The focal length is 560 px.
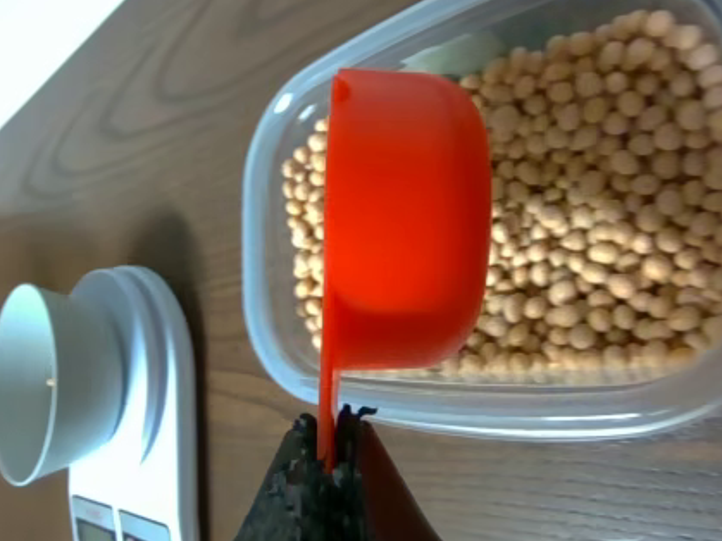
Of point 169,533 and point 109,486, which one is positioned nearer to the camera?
point 169,533

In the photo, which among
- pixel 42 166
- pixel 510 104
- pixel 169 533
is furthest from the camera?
pixel 42 166

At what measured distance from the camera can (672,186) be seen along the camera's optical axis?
0.15 metres

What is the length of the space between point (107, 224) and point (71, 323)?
0.534 feet

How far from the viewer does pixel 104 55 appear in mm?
483

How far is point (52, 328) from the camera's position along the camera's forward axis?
11.68 inches

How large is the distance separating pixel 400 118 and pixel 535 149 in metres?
0.08

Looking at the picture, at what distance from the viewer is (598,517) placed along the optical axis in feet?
0.63

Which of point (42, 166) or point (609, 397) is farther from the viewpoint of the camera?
point (42, 166)

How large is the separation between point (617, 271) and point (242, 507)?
0.24m

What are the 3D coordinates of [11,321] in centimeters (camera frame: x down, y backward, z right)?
(3.4, -35.7, -23.6)

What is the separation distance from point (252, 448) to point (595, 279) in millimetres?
218

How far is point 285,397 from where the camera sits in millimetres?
294

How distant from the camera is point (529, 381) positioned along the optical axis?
6.57 inches

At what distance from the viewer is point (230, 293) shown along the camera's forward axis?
334 millimetres

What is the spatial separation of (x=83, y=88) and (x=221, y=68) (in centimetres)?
23.1

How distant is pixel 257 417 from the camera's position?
30.8 cm

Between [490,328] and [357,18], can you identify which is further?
[357,18]

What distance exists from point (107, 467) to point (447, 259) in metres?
0.35

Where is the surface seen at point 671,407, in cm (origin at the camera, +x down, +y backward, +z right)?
(2.8, -12.0, 6.3)

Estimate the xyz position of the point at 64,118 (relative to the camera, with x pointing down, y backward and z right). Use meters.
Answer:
(-0.153, -0.534, -0.296)

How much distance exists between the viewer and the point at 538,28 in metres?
0.16

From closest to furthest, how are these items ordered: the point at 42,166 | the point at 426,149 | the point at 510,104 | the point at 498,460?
the point at 426,149
the point at 510,104
the point at 498,460
the point at 42,166
